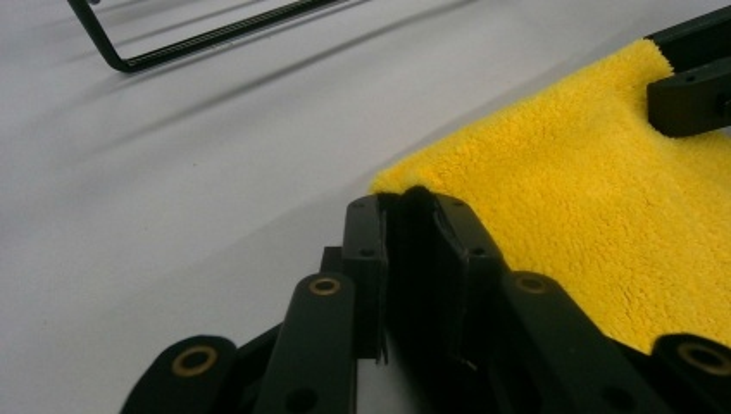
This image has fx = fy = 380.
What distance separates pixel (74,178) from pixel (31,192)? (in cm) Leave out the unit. 1.1
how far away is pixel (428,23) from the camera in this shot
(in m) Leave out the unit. 0.167
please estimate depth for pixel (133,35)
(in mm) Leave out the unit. 135
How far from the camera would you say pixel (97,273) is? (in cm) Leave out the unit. 9.9
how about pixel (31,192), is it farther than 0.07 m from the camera Yep
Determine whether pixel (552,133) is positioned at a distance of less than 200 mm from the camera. Yep
